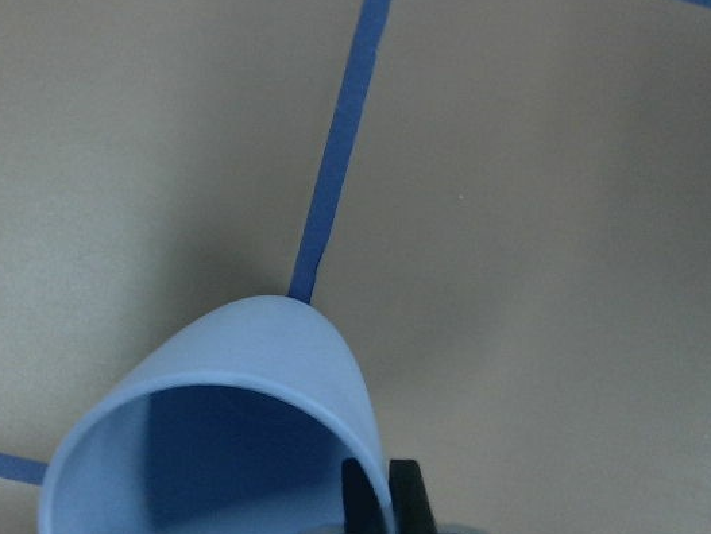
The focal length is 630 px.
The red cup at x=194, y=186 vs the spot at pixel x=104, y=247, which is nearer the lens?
I don't see the red cup anywhere in the frame.

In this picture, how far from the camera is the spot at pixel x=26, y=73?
8.9 in or so.

